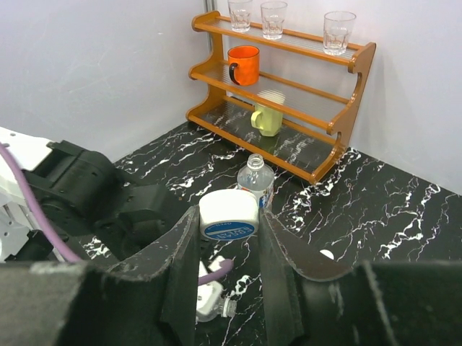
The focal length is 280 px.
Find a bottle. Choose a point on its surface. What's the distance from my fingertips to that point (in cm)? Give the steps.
Where the fingertips would meet: pixel (230, 212), depth ≈ 14.9 cm
Bottle: pixel (255, 176), depth ≈ 53.2 cm
Forward = object depth − fingertip depth = 53.2 − 14.9 = 38.3 cm
Right of the fingertips ≈ 4.3 cm
Down from the fingertips ≈ -1.8 cm
Distance = √(forward² + right² + down²) = √(38.3² + 4.3² + (-1.8)²) = 38.6 cm
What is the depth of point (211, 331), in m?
0.494
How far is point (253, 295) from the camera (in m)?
0.537
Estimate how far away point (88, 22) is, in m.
0.680
